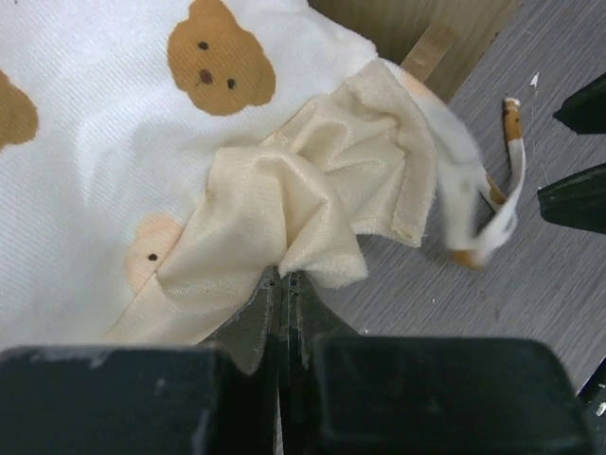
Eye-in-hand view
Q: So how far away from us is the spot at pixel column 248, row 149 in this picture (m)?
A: roughly 0.144 m
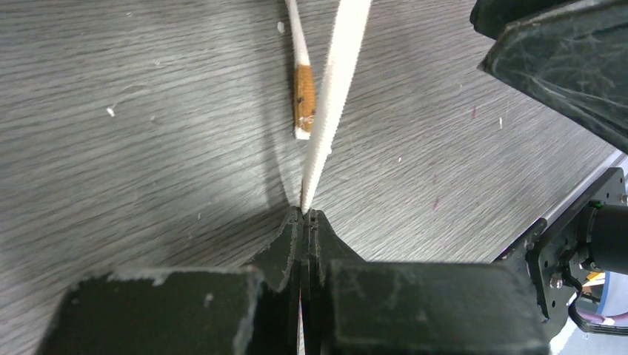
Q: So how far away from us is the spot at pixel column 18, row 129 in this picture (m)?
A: roughly 0.101 m
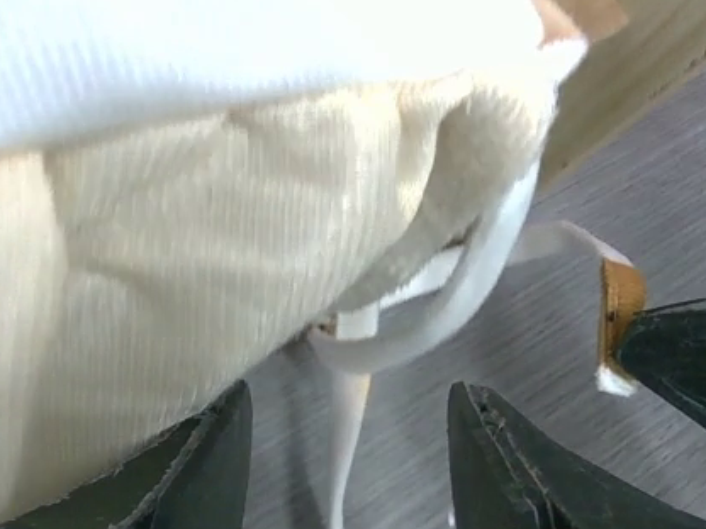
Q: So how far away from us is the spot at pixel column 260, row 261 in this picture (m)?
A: roughly 0.105 m
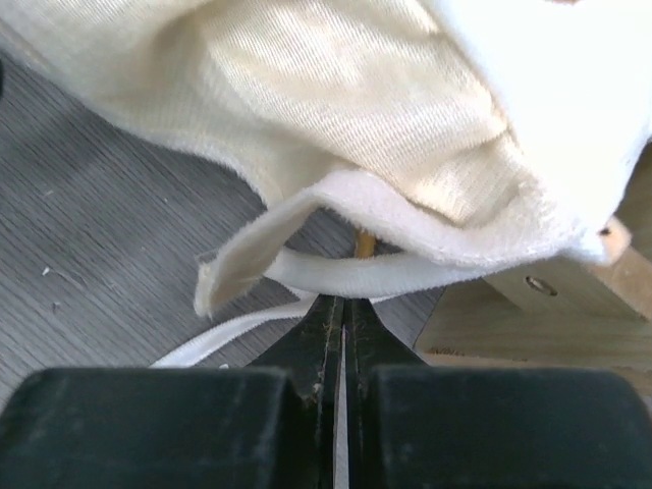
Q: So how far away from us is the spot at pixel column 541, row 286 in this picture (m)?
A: roughly 0.126 m
